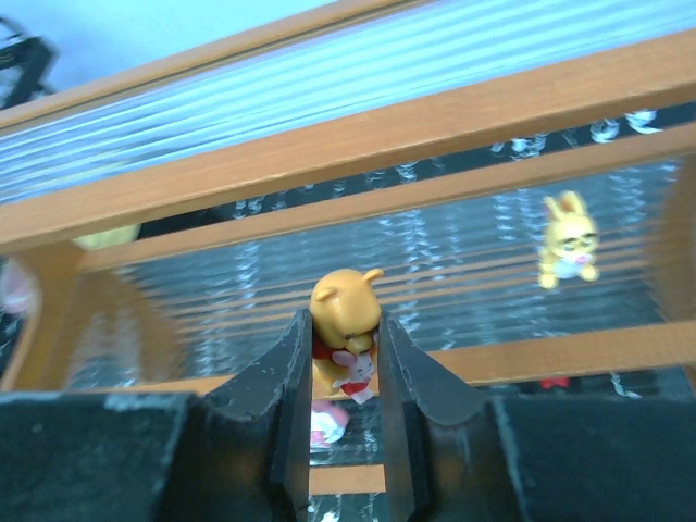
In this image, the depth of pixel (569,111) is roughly 126 millimetres.
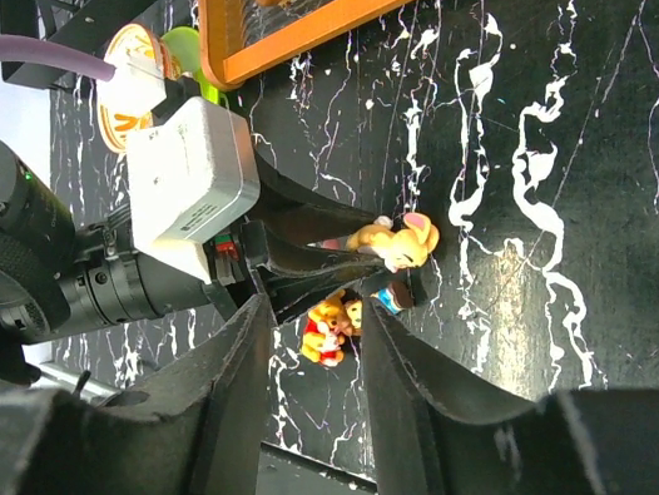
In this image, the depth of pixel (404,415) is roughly 73 millimetres.
